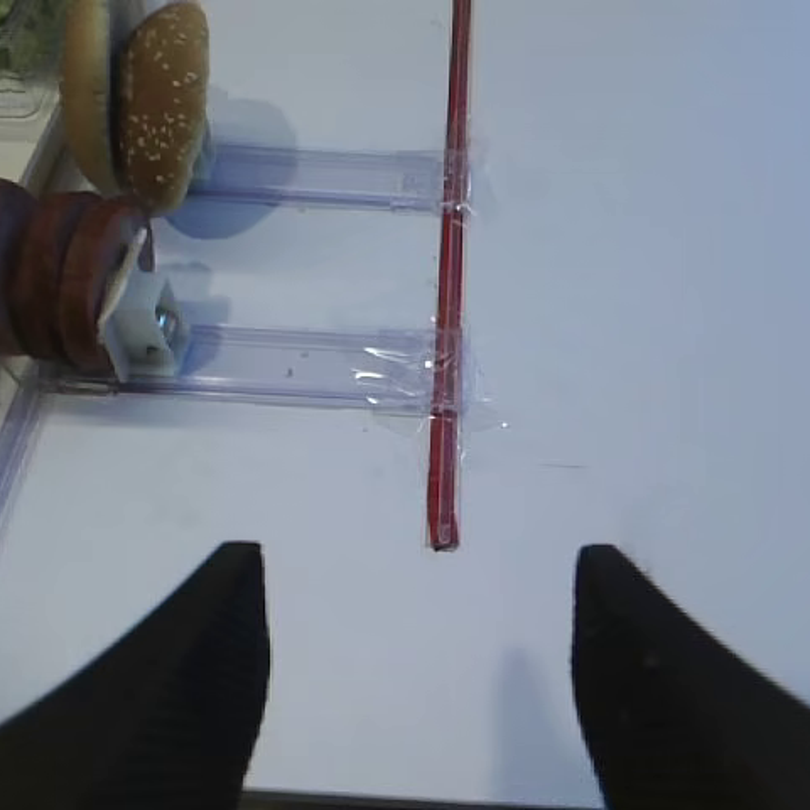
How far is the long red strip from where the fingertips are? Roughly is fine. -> 287 millimeters
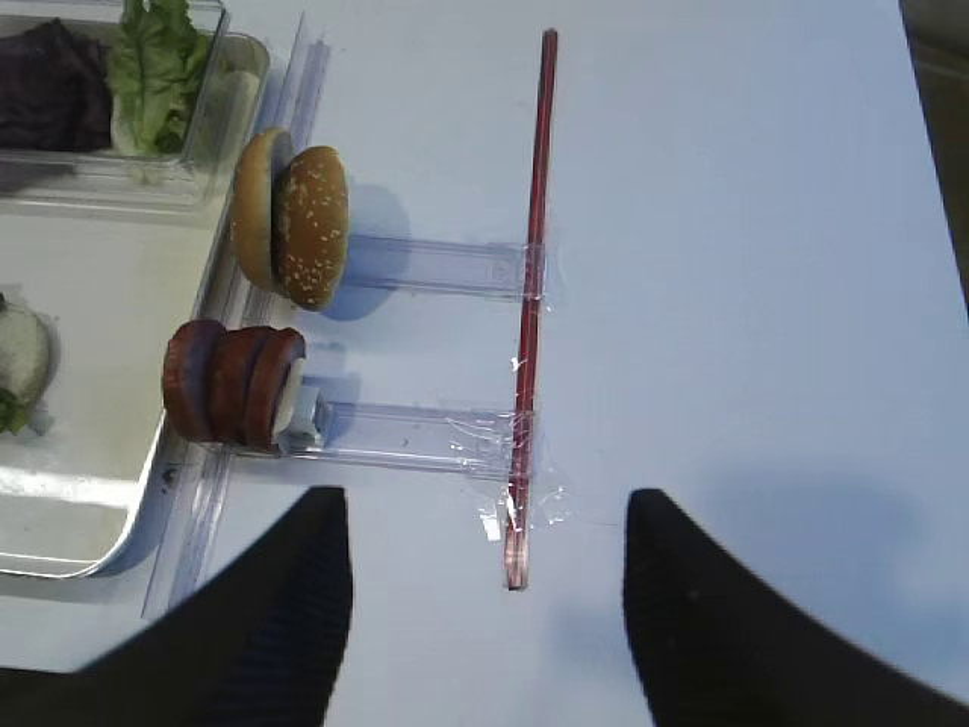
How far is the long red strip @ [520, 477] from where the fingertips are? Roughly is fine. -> 292 millimeters
